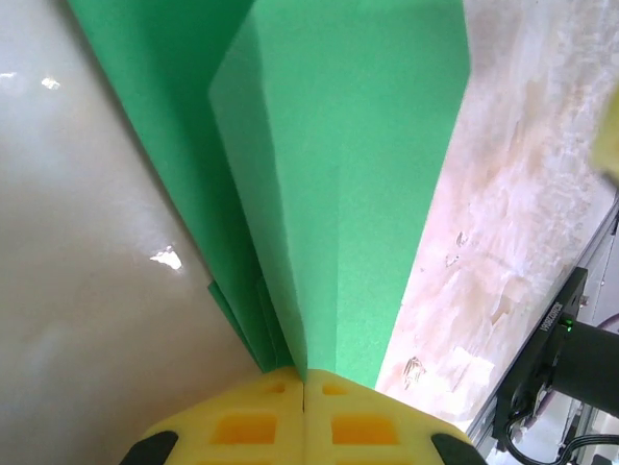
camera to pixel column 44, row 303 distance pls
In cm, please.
approx. 5.7 centimetres
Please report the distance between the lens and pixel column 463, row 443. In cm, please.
approx. 6.2 centimetres
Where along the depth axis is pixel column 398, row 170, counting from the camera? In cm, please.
approx. 11.7 centimetres
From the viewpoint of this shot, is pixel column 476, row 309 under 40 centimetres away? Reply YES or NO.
YES
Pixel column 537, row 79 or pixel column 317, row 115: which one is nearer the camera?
pixel column 317, row 115
